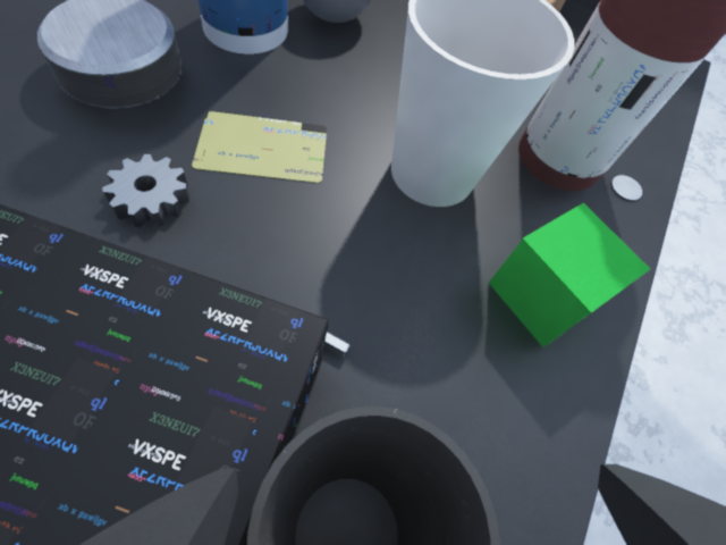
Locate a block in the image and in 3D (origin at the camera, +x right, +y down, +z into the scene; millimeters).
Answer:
(565, 273), at (106, 0, 240)

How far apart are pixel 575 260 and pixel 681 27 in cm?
12.7

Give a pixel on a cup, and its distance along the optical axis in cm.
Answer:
[466,99], 22.7 cm

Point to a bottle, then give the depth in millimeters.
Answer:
(616, 85), 267 millimeters

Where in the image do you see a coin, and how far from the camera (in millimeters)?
(626, 187), 348 millimeters

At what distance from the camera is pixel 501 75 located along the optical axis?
0.212m

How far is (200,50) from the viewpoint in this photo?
362mm

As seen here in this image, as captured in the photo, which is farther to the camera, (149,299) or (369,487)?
(369,487)

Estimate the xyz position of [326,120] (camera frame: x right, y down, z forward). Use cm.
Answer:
(-2.7, -11.3, 34.2)

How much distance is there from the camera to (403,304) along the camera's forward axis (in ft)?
0.903

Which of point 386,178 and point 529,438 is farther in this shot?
point 386,178

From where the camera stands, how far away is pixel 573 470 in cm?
24.1

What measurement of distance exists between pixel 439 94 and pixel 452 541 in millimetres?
198

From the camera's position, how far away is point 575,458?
0.801 feet

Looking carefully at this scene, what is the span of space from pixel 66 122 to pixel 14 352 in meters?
0.199

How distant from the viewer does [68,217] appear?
273mm

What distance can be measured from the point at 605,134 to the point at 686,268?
1149 mm

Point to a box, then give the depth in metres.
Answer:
[134,383], 0.175 metres

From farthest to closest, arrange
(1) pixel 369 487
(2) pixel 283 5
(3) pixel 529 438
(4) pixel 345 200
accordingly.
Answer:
(2) pixel 283 5 → (4) pixel 345 200 → (3) pixel 529 438 → (1) pixel 369 487

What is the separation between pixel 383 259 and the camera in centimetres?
28.9

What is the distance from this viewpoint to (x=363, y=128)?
0.343m

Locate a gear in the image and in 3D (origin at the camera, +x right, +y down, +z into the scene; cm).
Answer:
(143,181), at (-13.5, -5.6, 28.3)

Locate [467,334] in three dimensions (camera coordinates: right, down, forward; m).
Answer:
(0.062, 0.037, 0.271)
